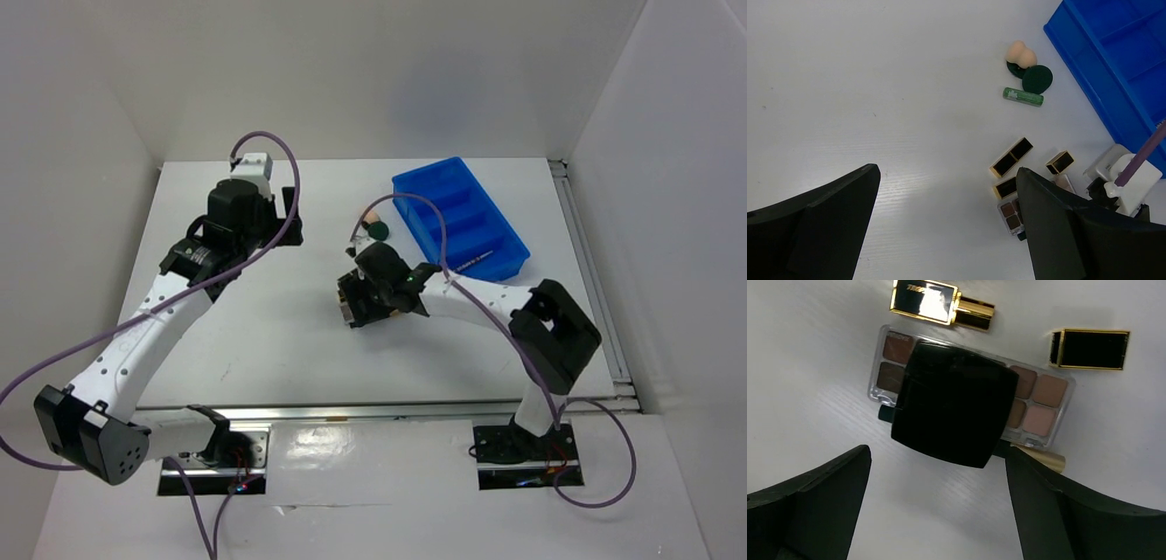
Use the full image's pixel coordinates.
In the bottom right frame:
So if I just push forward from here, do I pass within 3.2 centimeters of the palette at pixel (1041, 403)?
Nope
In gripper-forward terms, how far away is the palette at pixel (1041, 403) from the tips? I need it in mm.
45
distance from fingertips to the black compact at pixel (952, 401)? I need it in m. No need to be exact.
0.03
